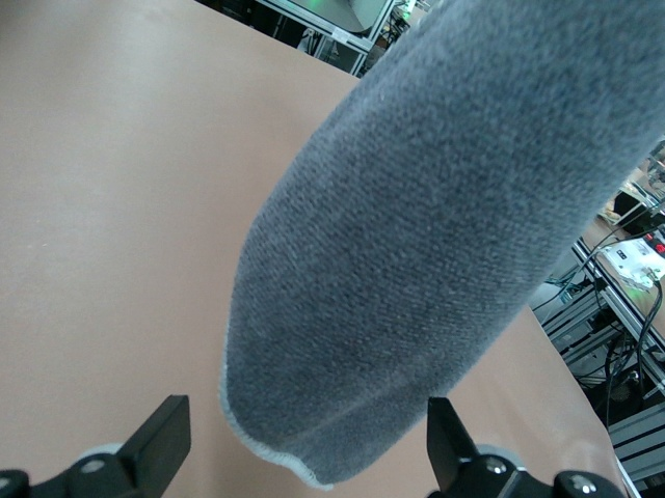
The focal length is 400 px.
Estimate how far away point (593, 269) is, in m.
1.416
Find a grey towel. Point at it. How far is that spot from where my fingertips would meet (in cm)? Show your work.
Where the fingertips would meet: at (310, 405), depth ≈ 16.4 cm
Grey towel: at (421, 215), depth ≈ 13.3 cm
Forward = object depth - fingertip depth = 13.3 - 16.4 = -3.1 cm
Right of the fingertips ≈ 3.9 cm
Down from the fingertips ≈ -7.5 cm
Total distance = √(forward² + right² + down²) = √((-3.1)² + 3.9² + (-7.5)²) = 9.0 cm
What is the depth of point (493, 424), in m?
0.608
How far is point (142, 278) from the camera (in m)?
0.499
